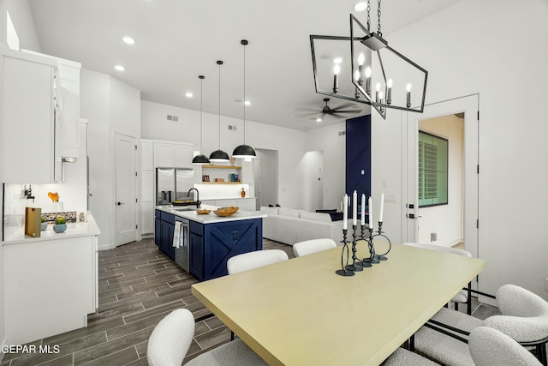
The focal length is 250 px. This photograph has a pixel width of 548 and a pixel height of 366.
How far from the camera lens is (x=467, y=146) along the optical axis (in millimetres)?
2951

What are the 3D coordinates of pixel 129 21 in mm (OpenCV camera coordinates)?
(-1964, -2203, 3469)

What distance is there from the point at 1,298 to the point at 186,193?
4.86 m

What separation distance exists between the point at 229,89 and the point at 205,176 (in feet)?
9.78

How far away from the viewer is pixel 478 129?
2.86 metres

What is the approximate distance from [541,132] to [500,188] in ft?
2.05

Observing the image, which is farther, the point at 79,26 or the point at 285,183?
the point at 285,183

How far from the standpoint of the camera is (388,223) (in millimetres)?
3682

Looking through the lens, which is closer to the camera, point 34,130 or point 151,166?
point 34,130

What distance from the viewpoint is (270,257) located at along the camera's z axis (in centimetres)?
201

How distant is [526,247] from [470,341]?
2427 millimetres

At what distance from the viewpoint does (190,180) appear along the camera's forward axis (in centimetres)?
695

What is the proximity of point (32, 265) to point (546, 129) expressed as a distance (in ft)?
16.0

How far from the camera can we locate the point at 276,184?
31.5ft

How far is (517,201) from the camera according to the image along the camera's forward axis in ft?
8.58

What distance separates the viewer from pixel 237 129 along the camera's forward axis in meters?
8.52

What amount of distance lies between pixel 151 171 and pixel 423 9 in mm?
6175

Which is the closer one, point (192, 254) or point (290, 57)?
point (192, 254)

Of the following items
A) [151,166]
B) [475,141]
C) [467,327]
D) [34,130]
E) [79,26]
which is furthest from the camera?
[151,166]

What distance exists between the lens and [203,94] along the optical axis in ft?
20.6

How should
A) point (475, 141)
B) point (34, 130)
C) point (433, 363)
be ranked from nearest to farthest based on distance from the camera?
1. point (433, 363)
2. point (34, 130)
3. point (475, 141)

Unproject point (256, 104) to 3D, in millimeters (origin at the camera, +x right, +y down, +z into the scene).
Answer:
(-486, -2181, 7055)

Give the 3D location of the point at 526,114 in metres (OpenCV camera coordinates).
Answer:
(2.52, -0.68, 2.54)
